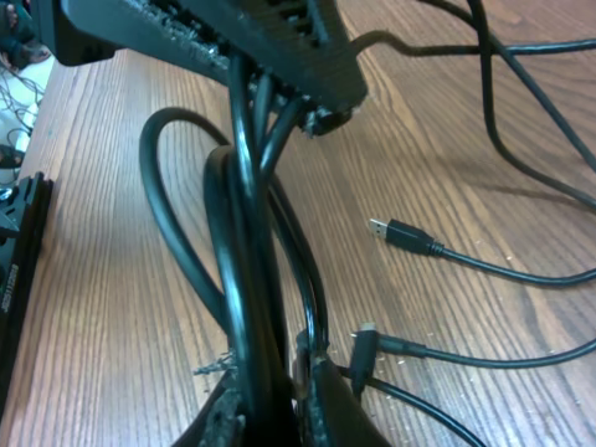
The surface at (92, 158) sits 44.9 cm from the camera.
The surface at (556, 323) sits 21.1 cm from the camera.
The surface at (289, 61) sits 9.3 cm from the camera.
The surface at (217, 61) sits 10.0 cm from the camera.
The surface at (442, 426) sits 20.2 cm from the camera.
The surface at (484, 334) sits 21.9 cm from the camera.
